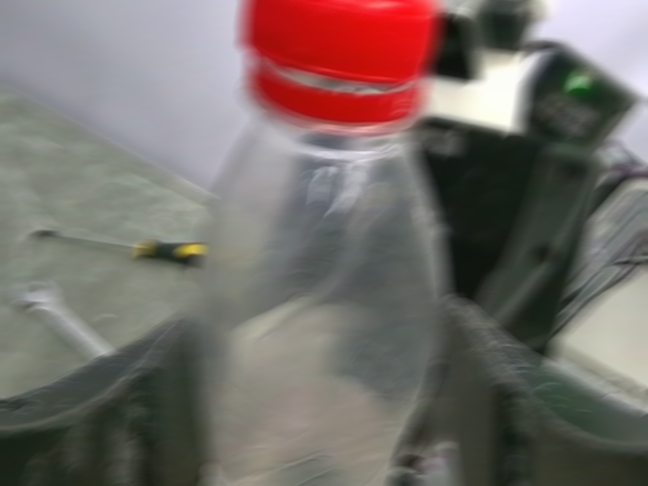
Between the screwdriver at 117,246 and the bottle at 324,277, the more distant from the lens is the screwdriver.
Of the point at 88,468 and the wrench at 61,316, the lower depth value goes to the point at 88,468.
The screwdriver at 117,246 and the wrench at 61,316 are five inches apart.
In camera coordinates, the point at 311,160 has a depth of four inches.
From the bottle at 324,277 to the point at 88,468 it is two inches.
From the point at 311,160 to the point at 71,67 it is thirty inches.
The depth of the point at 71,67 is thirty inches.
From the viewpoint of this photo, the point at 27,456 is two inches away.
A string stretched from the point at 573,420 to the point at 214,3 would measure twenty-eight inches.
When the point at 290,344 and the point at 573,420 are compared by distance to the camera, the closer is the point at 573,420.
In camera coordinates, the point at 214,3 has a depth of twenty-seven inches.
